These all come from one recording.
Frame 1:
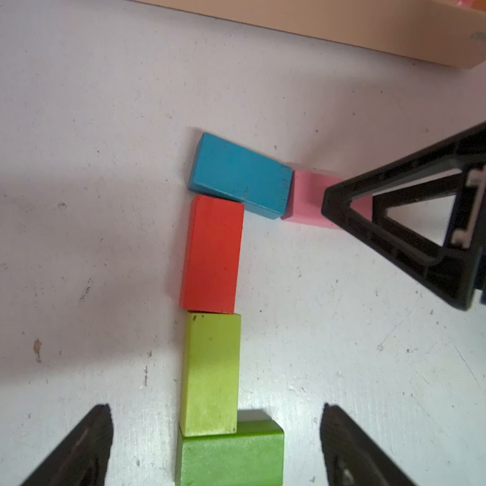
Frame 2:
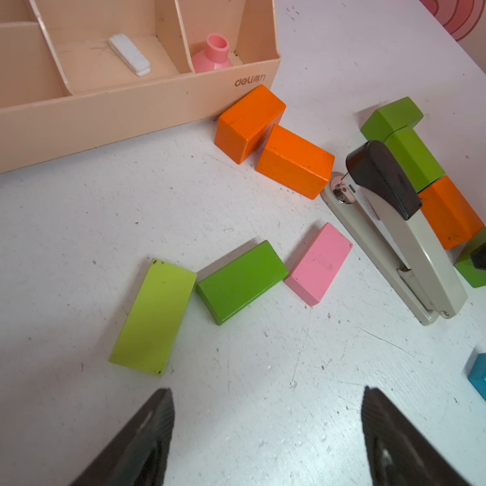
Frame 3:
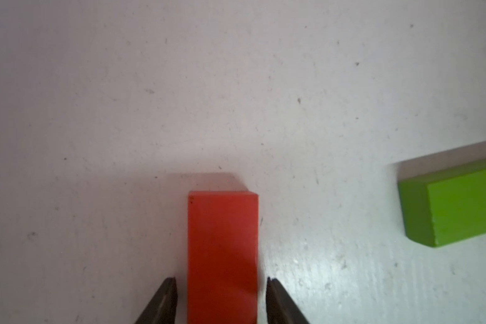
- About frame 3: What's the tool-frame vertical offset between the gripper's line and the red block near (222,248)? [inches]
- 1.0in up
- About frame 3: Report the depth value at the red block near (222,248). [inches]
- 3.3in
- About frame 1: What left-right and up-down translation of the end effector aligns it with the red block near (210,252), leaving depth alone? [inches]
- 0.1in to the left, then 0.7in up
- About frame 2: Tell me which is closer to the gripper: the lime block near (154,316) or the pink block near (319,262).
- the lime block
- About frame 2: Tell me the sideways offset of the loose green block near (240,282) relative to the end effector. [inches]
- 0.7in to the left
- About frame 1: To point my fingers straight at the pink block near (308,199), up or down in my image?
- up
